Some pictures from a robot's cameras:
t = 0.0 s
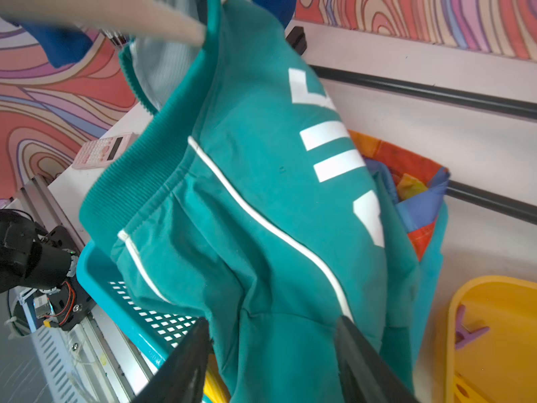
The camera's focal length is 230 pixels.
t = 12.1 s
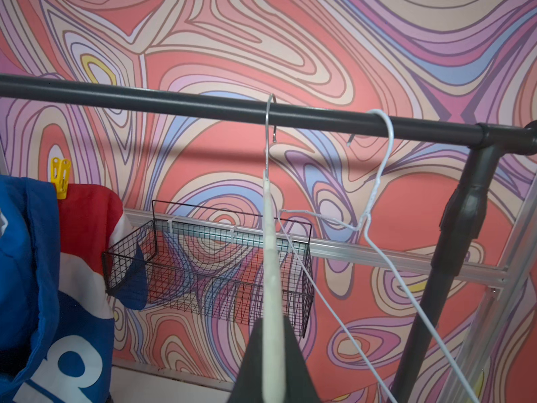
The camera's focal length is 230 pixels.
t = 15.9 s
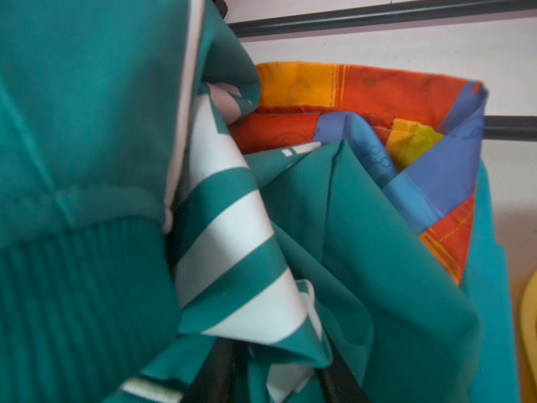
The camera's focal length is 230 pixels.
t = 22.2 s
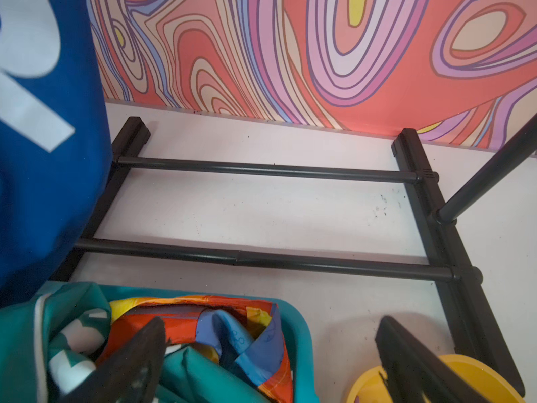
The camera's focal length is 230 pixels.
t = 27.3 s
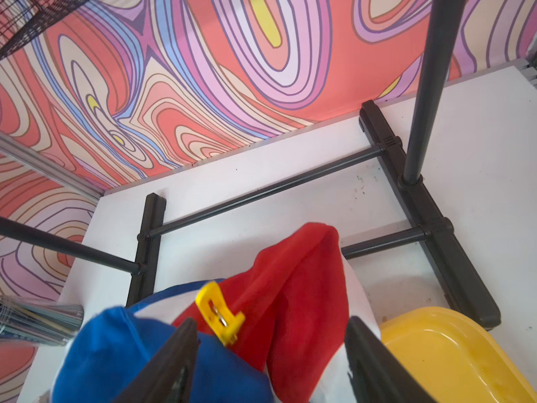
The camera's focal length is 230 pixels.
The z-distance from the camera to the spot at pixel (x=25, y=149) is 64.2cm.
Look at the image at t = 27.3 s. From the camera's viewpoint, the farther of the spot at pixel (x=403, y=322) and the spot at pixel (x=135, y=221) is the spot at pixel (x=135, y=221).
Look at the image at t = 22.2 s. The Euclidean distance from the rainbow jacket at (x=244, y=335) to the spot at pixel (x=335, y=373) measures 15.3cm.
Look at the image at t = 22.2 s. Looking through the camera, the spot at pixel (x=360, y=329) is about 28.9cm away.
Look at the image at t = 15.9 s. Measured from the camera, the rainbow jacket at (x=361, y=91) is 11.4cm away.
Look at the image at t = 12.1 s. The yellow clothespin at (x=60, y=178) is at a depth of 33.7cm.
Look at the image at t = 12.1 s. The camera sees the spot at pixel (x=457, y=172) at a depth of 45.7cm.
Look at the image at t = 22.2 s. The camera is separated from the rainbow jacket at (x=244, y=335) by 18.7cm.
